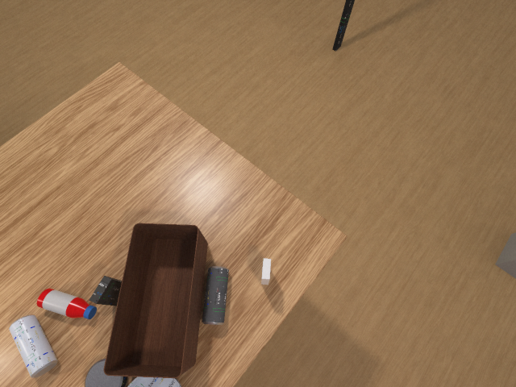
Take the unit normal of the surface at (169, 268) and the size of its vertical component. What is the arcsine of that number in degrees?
90
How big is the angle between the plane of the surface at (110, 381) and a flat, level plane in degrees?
0
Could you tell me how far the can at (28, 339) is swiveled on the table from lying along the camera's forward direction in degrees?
40
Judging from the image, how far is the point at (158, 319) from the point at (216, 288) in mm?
171
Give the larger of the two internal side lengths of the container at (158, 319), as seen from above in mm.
304
